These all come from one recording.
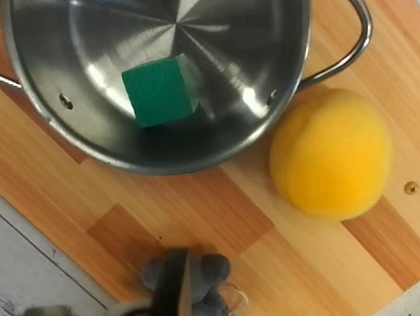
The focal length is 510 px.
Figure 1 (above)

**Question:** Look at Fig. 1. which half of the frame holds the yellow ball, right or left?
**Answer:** Right.

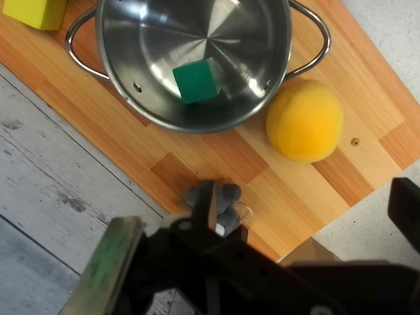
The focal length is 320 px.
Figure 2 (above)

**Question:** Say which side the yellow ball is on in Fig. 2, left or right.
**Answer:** Right.

